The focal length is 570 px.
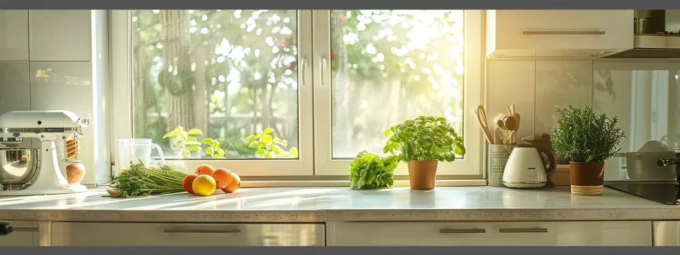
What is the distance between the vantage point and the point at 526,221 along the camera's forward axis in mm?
1720

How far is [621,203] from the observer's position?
179cm

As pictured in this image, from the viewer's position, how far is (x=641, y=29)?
89.3 inches

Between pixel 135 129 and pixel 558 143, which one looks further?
pixel 135 129

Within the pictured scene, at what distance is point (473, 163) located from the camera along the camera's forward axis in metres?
2.43

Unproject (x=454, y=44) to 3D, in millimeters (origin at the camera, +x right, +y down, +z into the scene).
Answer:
(493, -356, 2447)

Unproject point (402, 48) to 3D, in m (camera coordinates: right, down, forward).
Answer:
(0.27, -0.34, 2.44)

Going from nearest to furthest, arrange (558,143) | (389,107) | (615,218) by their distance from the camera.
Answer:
(615,218) < (558,143) < (389,107)

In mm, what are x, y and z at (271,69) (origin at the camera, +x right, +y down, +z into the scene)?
(-298, -252, 2467)

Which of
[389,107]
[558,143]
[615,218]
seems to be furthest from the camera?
[389,107]

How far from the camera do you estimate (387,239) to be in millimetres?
1723

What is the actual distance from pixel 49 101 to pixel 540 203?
1929mm

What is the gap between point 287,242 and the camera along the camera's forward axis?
173 centimetres

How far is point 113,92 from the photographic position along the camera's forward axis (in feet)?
8.07

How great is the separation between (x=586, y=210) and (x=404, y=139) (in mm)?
739

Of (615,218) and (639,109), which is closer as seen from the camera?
(615,218)

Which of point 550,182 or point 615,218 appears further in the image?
point 550,182

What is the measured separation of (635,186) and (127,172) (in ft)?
6.42

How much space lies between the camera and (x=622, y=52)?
2.23 m

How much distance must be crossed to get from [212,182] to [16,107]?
95 centimetres

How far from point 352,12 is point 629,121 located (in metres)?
1.24

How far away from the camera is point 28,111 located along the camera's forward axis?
6.99ft

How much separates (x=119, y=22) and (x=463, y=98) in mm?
1516
